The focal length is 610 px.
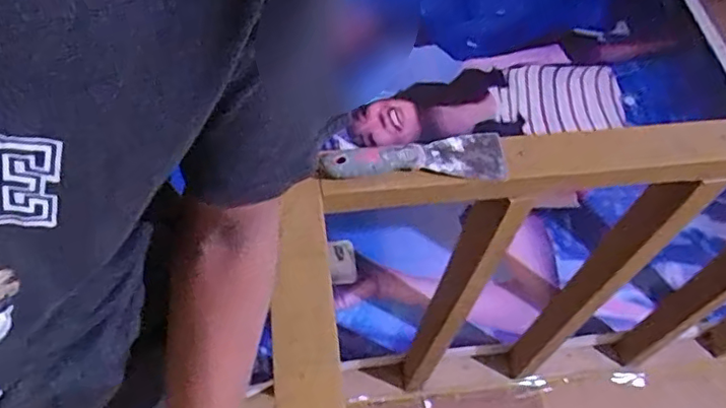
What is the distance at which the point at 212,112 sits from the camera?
0.29m

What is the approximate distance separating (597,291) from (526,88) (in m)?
0.87

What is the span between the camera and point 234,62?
263 millimetres

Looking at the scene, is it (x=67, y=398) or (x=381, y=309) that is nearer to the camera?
(x=67, y=398)

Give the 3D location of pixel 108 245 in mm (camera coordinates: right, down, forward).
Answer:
(-149, 24, 357)

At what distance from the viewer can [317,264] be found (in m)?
0.61

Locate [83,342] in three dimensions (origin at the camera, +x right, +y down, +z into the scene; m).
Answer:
(-0.184, 0.091, 0.401)

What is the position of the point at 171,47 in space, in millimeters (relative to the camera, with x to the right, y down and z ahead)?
(-76, -62, 241)

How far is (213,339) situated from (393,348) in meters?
1.09

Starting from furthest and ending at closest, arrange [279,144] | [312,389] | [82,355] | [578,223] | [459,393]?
[578,223], [459,393], [312,389], [82,355], [279,144]

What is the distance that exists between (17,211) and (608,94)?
6.607 ft

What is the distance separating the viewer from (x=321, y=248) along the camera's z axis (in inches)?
24.73

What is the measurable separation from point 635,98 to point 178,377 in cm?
216.5

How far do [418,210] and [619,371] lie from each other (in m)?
0.63

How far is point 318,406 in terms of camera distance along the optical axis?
535 millimetres

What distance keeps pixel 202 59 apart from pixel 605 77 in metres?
2.03

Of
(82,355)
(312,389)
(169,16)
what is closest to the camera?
(169,16)

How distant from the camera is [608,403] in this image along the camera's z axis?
148.7 centimetres

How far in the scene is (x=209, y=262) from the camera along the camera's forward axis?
416 millimetres

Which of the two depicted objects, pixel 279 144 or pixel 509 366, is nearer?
pixel 279 144

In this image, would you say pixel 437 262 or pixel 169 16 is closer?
pixel 169 16

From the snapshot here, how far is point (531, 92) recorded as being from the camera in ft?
6.90

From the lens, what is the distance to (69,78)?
0.737 ft
